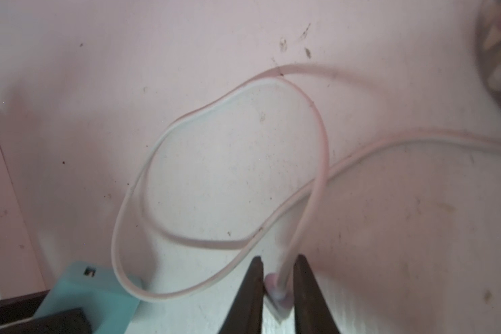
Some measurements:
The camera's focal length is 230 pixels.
Robot, how far forward along the gripper's pointing direction is the teal charger seen at (x=88, y=287) from your fingertips in cm?
~1.3 cm.
How far must the arm move sideways so the gripper is aligned with the teal charger seen at (x=88, y=287) in cm?
10.6 cm left.
Robot, how far up or down in your own frame do you need to shift to line up with the teal charger seen at (x=88, y=287) in cm?
3.5 cm down.
